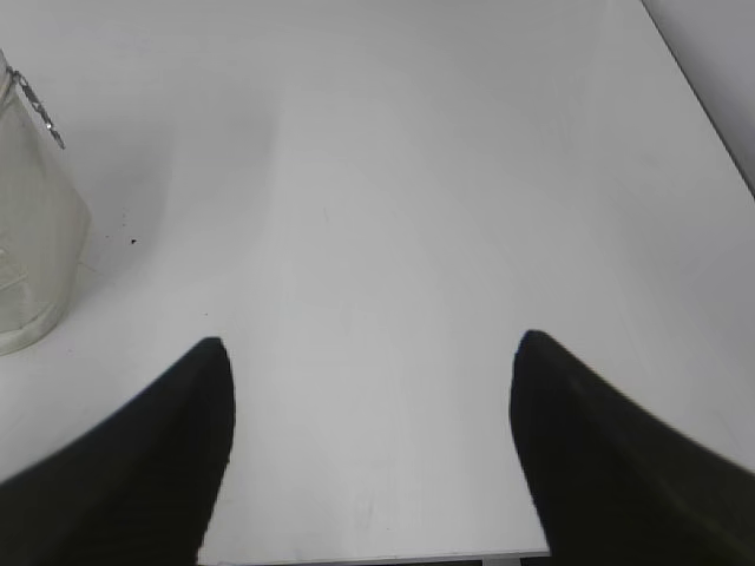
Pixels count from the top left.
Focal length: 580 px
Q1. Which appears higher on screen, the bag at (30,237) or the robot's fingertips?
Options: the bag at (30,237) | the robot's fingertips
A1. the bag at (30,237)

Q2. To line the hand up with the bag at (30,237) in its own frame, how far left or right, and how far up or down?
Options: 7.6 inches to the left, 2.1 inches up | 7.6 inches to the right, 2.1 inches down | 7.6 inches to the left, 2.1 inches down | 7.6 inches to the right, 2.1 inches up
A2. 7.6 inches to the left, 2.1 inches down

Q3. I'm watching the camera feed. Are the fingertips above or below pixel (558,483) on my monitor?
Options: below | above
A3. above

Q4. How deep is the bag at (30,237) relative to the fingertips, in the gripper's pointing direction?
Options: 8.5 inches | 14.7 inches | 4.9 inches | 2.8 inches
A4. 8.5 inches

